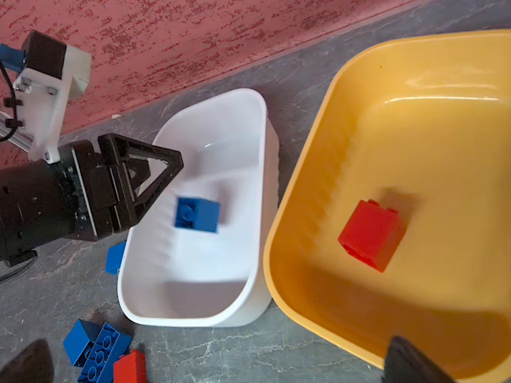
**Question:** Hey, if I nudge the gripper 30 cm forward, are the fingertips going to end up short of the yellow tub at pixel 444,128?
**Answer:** No

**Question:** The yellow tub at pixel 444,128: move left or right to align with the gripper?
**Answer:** Left

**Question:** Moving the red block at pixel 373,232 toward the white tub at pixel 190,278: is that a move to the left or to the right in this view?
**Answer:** Left

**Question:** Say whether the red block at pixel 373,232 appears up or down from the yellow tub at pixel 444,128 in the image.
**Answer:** Down

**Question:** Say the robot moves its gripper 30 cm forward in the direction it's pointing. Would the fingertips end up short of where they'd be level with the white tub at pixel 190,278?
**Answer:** No

